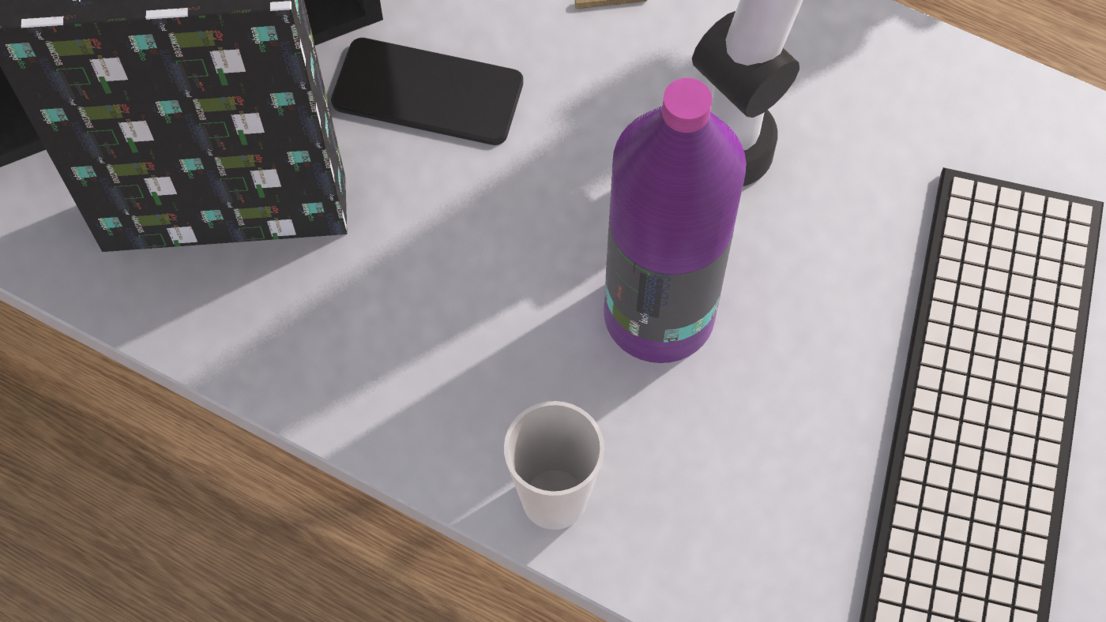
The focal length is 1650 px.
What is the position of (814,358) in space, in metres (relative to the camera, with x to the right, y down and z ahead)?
(0.203, 0.037, 1.282)

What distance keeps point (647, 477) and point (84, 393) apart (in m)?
0.946

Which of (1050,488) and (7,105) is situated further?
(7,105)

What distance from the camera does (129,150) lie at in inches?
46.74

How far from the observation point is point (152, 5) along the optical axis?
1.051 metres

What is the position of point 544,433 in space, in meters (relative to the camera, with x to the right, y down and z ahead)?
(-0.006, 0.088, 1.185)

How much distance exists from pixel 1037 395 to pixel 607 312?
1.086 ft

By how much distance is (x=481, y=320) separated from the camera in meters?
1.297

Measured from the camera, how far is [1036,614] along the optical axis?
117.9 cm

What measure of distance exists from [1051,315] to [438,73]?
53.3 cm

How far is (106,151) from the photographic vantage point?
46.72 inches

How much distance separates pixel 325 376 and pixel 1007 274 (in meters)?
0.538

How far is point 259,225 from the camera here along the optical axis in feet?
4.276

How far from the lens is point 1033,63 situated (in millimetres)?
1397

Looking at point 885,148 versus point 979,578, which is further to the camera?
point 885,148

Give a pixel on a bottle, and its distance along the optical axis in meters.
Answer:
[671, 225], 1.076 meters

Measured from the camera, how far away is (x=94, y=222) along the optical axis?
1.279 m

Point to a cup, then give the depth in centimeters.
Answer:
(554, 461), 122.7 centimeters
